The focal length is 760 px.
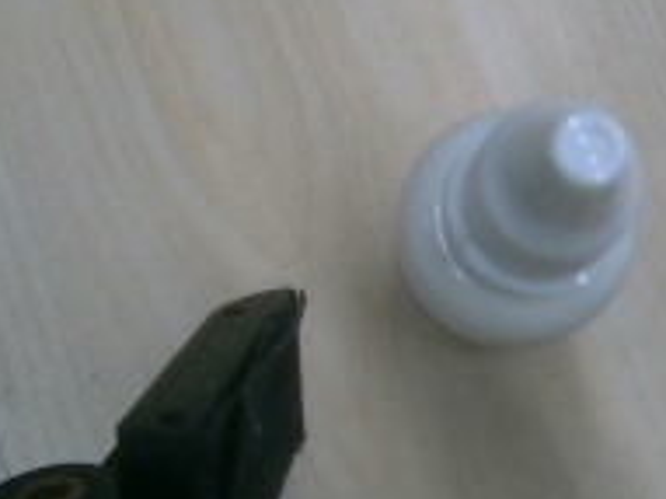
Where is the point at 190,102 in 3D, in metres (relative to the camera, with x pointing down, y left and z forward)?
(-0.028, 0.026, 0.151)

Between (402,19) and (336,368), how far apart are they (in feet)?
0.23

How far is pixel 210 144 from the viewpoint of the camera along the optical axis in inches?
5.91

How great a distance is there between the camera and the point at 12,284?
15.0cm

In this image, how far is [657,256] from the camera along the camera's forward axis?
0.14 meters

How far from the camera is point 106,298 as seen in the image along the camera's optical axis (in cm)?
14.8

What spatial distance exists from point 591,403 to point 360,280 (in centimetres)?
4.9

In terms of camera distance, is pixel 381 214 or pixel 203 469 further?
pixel 381 214

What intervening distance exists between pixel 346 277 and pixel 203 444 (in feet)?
0.26

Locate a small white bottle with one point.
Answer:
(524, 221)

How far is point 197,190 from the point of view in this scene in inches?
5.87

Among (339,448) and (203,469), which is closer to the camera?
(203,469)

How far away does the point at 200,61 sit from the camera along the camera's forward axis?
0.15m

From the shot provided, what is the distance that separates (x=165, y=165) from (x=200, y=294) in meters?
0.03

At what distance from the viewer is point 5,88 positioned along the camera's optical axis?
0.508 ft

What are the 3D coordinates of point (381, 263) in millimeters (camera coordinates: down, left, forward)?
(3, -10, 144)

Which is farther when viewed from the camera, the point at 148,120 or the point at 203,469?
the point at 148,120

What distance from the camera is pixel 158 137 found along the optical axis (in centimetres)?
15.1
